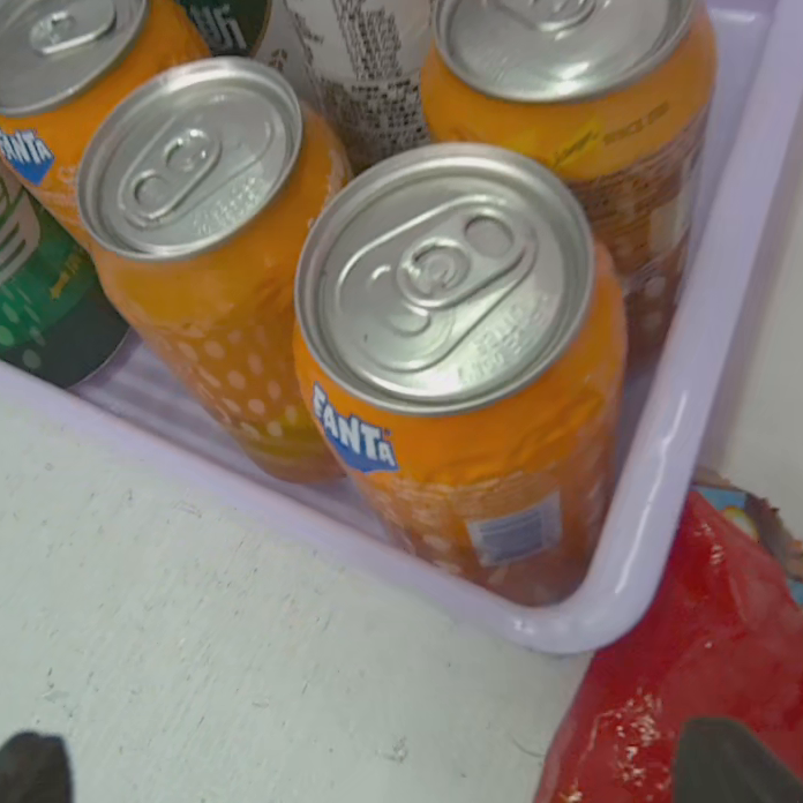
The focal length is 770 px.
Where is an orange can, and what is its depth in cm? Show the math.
Pixel: (460, 315)
Opposite edges: (296, 351), (621, 388)
Apparent size = √((621 − 296)² + (388 − 351)²) = 327 px
True size ≈ 6.0 cm
Depth = focal length × true size ÷ apparent size = 770 × 6.0 ÷ 327 = 14.1 cm
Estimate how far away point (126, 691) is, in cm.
23.3
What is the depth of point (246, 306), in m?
0.17
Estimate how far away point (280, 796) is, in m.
0.21
